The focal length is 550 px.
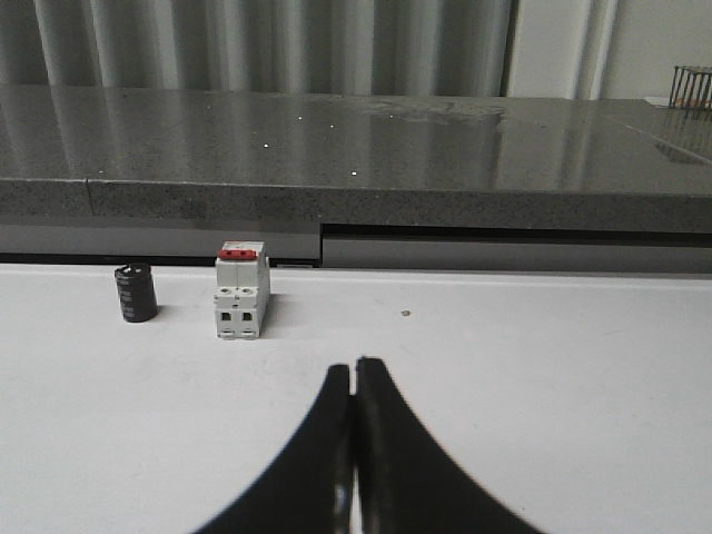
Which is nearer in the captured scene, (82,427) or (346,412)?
(346,412)

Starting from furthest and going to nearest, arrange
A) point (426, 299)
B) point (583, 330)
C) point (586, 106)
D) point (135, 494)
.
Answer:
point (586, 106) > point (426, 299) > point (583, 330) > point (135, 494)

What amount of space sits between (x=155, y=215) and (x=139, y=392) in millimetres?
207

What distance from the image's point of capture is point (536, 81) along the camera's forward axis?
1.08m

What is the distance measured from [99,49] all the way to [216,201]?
65.8cm

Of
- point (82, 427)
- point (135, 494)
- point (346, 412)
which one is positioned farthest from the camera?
point (82, 427)

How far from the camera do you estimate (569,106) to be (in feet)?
3.29

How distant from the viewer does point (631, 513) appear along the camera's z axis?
31.5 cm

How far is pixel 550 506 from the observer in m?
0.32

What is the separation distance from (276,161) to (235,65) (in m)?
0.49

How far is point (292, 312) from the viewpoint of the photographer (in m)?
0.51

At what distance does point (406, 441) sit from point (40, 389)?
0.41 meters

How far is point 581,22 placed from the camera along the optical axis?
1029 mm

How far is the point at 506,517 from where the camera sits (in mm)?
63

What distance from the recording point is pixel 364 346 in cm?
46.2

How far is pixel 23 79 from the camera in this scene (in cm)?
105.9

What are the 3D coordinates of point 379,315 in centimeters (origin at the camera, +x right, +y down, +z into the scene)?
(2.6, 5.7, 50.8)

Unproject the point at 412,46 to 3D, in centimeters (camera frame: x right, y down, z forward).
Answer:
(11.3, -39.1, 103.7)

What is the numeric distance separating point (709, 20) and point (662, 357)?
88.1 cm

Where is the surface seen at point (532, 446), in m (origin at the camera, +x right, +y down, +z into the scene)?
(0.118, 0.126, 0.361)

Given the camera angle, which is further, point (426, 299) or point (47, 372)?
point (426, 299)

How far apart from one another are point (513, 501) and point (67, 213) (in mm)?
480

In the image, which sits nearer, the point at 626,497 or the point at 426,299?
the point at 626,497
